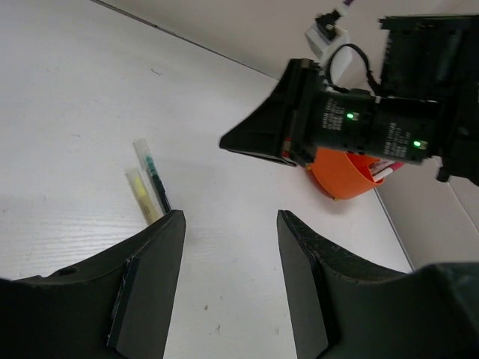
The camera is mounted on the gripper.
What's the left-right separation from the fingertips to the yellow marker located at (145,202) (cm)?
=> left by 11 centimetres
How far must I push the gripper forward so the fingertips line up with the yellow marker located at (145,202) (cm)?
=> 13 centimetres
